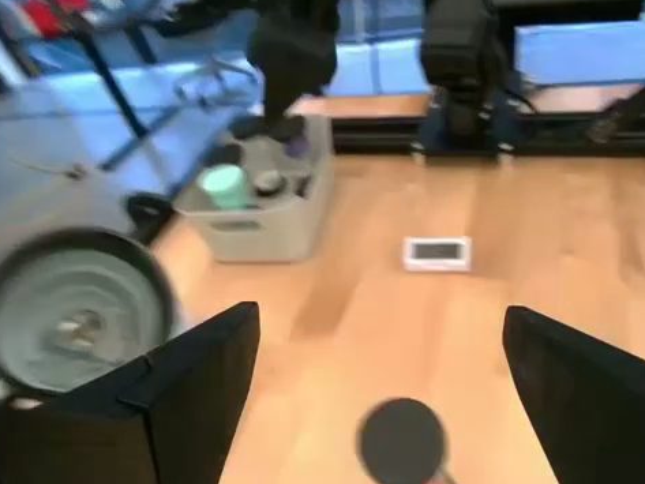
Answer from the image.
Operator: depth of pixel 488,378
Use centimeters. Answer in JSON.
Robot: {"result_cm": 34}
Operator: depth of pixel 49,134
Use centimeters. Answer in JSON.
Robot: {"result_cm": 337}
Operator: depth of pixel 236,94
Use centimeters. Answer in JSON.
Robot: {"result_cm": 318}
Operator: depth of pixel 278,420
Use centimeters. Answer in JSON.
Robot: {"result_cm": 36}
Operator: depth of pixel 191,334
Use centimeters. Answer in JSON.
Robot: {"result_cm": 9}
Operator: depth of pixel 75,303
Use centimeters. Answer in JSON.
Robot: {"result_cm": 35}
